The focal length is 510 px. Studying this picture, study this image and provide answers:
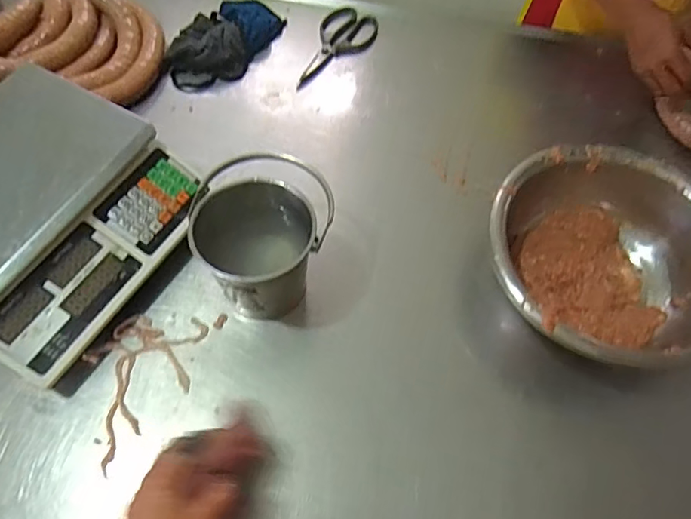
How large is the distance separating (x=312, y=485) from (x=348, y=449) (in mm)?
55

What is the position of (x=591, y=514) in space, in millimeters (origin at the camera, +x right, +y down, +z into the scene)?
(269, 279, 555)

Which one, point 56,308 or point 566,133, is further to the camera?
point 566,133

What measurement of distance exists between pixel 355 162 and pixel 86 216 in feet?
1.223

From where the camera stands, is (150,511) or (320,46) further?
(320,46)

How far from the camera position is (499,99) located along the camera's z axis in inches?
34.01

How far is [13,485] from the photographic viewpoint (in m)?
0.548

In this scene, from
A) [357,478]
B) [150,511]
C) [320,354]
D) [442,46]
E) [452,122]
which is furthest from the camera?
[442,46]

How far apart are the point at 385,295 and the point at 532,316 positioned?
7.71 inches

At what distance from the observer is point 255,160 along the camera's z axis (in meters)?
0.606

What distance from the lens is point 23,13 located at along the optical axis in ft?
2.676

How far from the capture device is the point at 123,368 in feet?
2.017

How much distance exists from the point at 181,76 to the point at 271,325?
0.464 m

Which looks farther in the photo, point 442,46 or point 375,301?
point 442,46

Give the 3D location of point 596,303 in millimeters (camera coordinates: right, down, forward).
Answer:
(310, 55, 629)

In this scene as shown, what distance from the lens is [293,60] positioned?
0.862 metres

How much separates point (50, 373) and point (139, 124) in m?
0.317

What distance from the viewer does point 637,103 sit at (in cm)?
83.3

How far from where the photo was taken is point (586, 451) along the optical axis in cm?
58.7

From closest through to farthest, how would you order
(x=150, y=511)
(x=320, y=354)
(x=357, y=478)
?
1. (x=150, y=511)
2. (x=357, y=478)
3. (x=320, y=354)

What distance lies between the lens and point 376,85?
83.8cm

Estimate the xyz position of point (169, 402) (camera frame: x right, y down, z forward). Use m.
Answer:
(-0.207, 0.168, 0.596)

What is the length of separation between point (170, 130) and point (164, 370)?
1.251 feet
